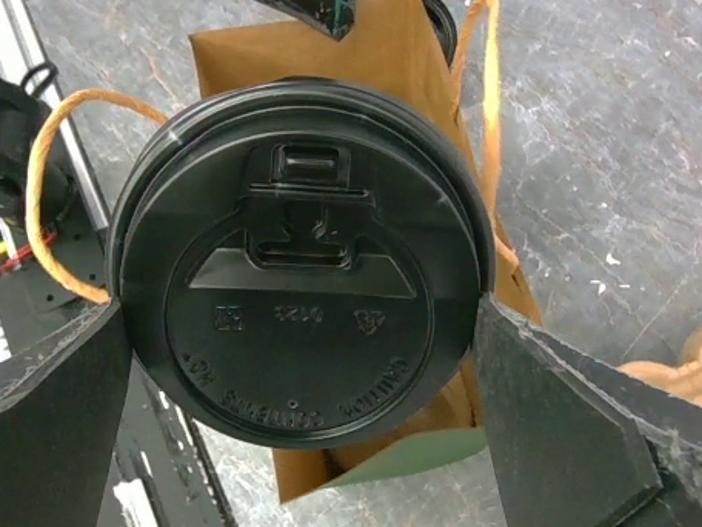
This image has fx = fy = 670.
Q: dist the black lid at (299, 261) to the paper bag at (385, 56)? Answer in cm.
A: 24.5 centimeters
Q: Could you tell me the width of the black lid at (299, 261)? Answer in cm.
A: 8.3 centimeters
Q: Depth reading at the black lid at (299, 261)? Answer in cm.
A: 14.0 centimeters
